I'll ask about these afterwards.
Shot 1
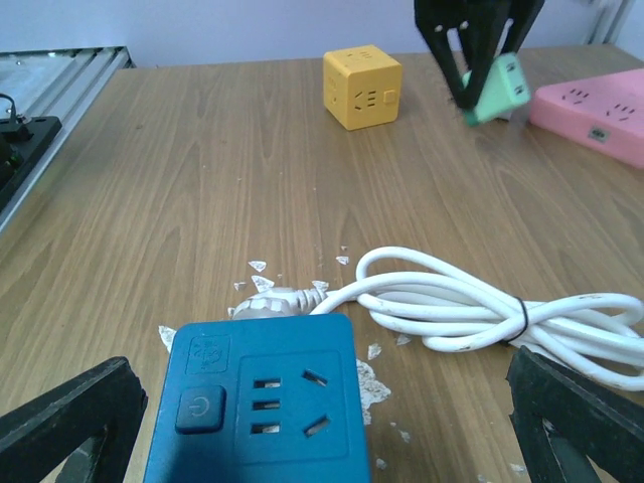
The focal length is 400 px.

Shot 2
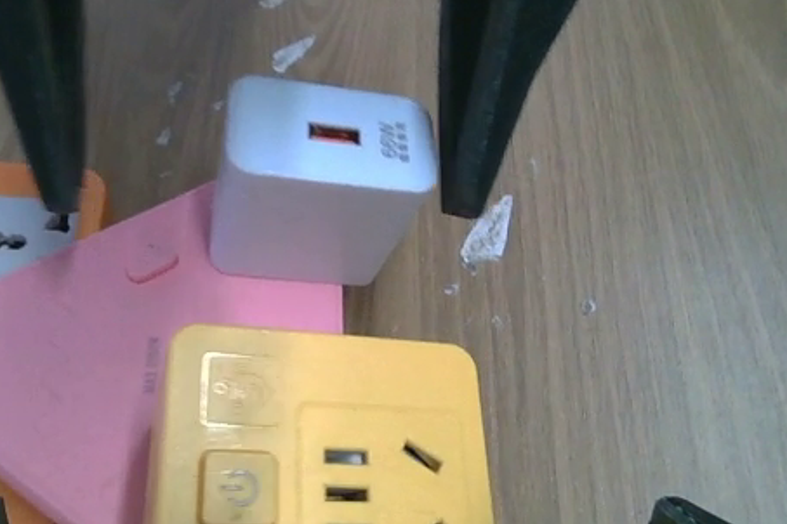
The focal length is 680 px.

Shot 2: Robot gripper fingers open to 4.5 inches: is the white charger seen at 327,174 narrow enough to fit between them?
yes

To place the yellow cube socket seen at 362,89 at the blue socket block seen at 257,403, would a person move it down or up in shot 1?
down

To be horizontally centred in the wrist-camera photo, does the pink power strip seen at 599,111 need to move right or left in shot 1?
left

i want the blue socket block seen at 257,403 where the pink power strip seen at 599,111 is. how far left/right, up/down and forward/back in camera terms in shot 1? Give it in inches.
right: 10.7 inches / up: 6.6 inches / forward: 9.6 inches

